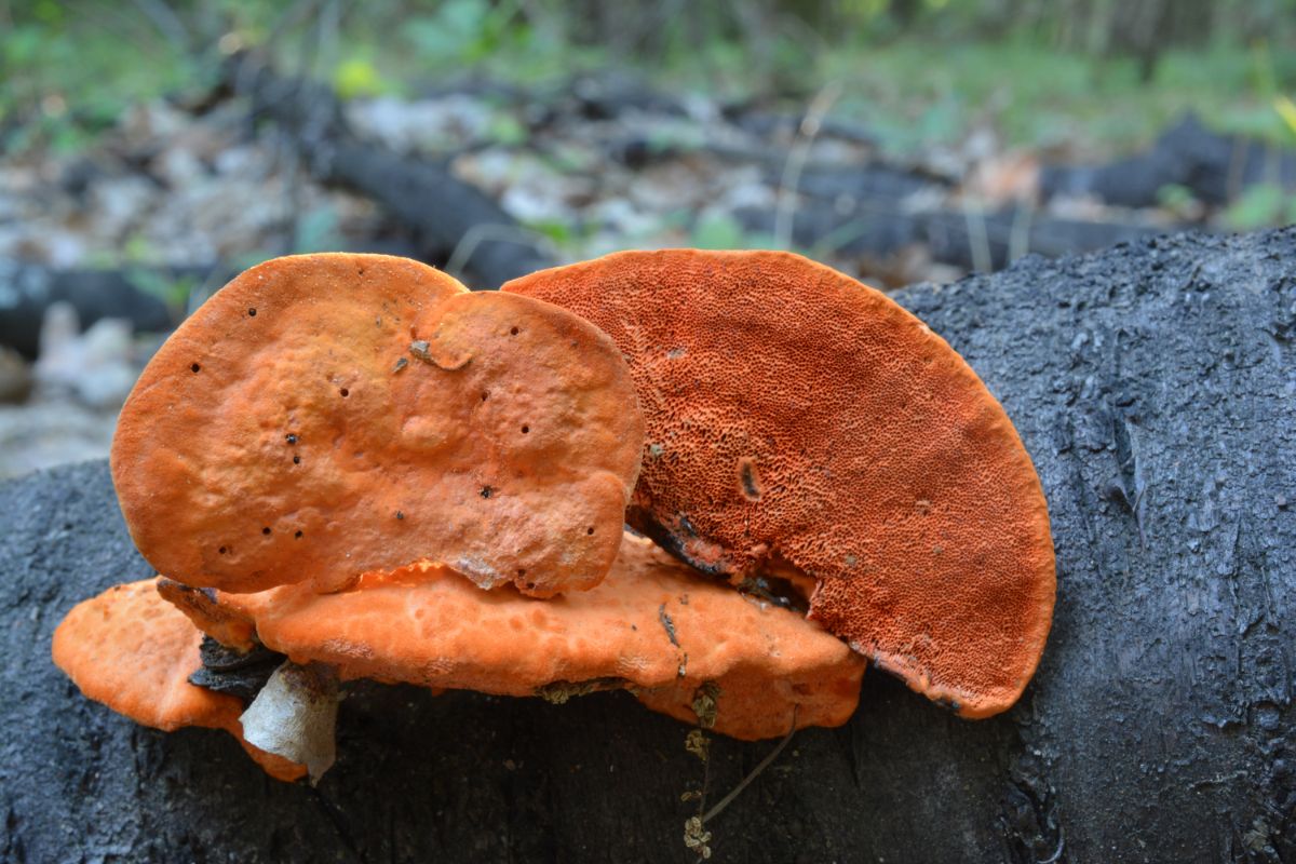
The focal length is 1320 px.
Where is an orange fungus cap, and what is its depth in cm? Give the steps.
Location: (569, 638)
Endpoints: (190, 608), (860, 664)
Span in the image = √((860 − 190)² + (664 − 608)²) = 672 px
Real span ≈ 6.0 cm
Distance from the camera = focal length × real span / span in the image = 1320 × 6.0 / 672 = 11.8 cm
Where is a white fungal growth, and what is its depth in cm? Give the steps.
Location: (296, 716)
Endpoints: (296, 663), (311, 783)
Span in the image = √((311 − 296)² + (783 − 663)²) = 121 px
Real span ≈ 1.1 cm
Distance from the camera = focal length × real span / span in the image = 1320 × 1.1 / 121 = 12.0 cm
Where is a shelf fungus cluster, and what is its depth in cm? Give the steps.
Location: (527, 491)
Endpoints: (123, 507), (1041, 491)
Span in the image = √((1041 − 123)² + (507 − 491)²) = 918 px
Real span ≈ 8.6 cm
Distance from the camera = focal length × real span / span in the image = 1320 × 8.6 / 918 = 12.4 cm
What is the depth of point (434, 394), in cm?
12.2
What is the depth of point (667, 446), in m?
0.13
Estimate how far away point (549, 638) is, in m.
0.11
